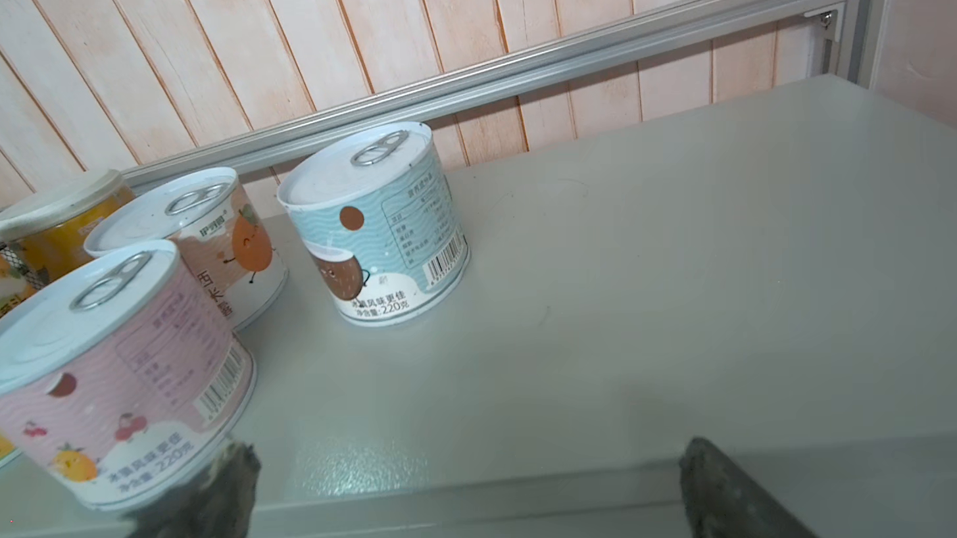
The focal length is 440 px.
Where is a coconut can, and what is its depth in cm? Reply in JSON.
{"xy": [365, 197], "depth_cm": 17.4}
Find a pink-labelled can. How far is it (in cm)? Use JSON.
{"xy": [110, 375], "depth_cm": 14.7}
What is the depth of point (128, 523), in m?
0.16
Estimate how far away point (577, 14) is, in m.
0.41
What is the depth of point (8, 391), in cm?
13.4
